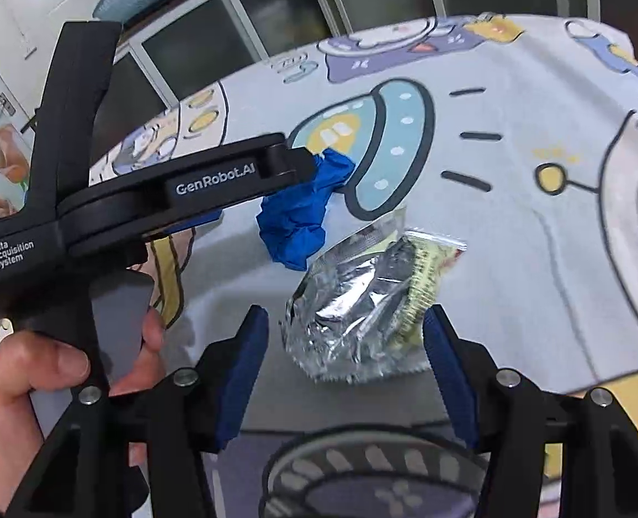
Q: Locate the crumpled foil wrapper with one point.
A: (x=362, y=302)
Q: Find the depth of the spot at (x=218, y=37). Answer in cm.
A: 117.8 cm
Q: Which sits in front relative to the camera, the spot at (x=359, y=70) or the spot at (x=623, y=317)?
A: the spot at (x=623, y=317)
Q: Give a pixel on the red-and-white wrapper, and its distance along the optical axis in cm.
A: not in the image
